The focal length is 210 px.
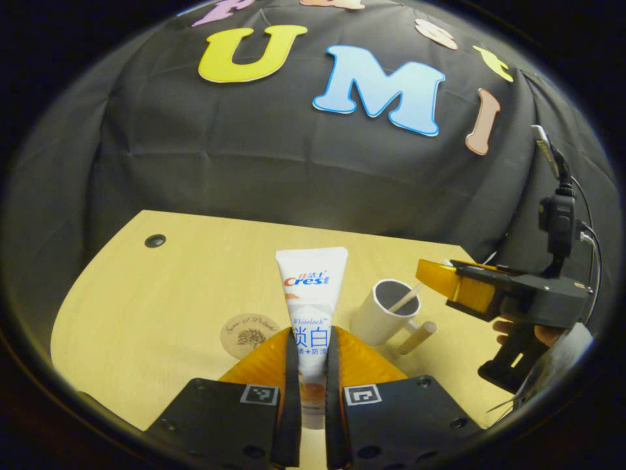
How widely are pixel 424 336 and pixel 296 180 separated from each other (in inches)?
23.24

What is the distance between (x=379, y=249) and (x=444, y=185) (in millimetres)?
392

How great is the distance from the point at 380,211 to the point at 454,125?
1.578ft

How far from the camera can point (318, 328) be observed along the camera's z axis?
0.10 metres

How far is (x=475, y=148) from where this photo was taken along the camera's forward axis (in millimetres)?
546

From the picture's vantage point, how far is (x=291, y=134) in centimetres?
57.2

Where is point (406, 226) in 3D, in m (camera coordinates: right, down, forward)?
(0.362, -0.037, 0.751)

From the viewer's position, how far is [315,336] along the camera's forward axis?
0.343 ft

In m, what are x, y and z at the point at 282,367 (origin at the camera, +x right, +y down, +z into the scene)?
(-0.015, 0.074, 0.083)

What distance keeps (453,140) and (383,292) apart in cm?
67.1

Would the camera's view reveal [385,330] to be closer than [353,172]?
Yes

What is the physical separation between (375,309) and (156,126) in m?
0.86

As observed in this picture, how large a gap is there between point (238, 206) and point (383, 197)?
498mm

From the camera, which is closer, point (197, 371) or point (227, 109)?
point (197, 371)

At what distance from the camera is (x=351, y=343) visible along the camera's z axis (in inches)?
4.42

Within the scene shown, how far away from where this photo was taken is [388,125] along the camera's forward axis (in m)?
0.54

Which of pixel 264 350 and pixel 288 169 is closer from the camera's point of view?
pixel 264 350

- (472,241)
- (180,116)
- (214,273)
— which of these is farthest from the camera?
(472,241)

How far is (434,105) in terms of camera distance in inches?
19.07

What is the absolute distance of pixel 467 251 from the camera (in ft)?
2.75

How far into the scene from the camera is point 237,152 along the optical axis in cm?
58.2

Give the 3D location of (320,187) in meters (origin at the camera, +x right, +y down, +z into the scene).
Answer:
(0.024, -0.177, 0.663)

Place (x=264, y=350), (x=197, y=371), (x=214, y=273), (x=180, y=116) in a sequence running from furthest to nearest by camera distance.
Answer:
1. (x=180, y=116)
2. (x=214, y=273)
3. (x=197, y=371)
4. (x=264, y=350)
